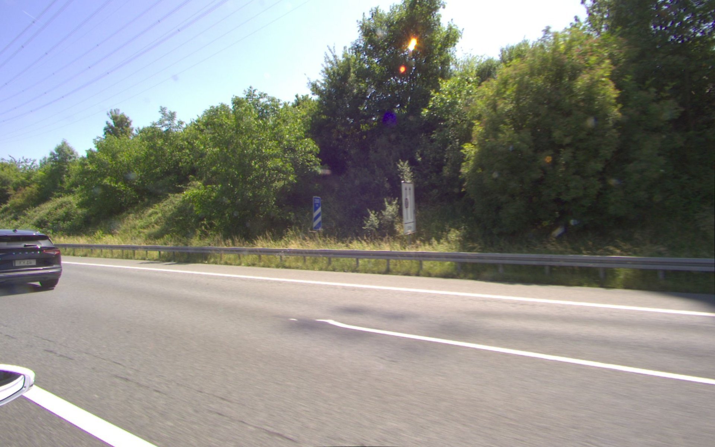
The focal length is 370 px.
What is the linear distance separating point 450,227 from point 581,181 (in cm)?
558

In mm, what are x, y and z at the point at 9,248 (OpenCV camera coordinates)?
(-8535, 427, 8953)

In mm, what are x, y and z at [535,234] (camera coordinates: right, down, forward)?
(7263, 167, 14947)

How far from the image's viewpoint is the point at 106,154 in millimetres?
32306

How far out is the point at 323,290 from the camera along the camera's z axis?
943cm

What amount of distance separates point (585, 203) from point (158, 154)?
109 feet

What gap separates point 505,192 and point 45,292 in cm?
1524

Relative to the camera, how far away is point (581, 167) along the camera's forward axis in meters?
13.3

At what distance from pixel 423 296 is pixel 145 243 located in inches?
800

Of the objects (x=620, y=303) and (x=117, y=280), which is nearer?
(x=620, y=303)

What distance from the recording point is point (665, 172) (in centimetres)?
1240

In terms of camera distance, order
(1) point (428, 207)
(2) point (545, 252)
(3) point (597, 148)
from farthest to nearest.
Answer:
1. (1) point (428, 207)
2. (3) point (597, 148)
3. (2) point (545, 252)

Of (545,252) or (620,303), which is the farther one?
(545,252)

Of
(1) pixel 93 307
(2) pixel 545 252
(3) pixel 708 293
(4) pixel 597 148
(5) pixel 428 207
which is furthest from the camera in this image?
(5) pixel 428 207

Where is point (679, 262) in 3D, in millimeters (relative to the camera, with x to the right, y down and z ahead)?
(8214, 795, 9347)

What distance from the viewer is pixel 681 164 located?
14.5 meters

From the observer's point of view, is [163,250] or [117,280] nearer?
[117,280]

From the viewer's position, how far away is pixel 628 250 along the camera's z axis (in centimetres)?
1263

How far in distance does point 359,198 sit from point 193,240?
1191cm

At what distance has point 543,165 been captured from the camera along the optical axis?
41.5ft

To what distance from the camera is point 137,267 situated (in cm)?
1568

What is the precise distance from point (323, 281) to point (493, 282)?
5155mm

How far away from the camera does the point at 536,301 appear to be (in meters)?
7.92
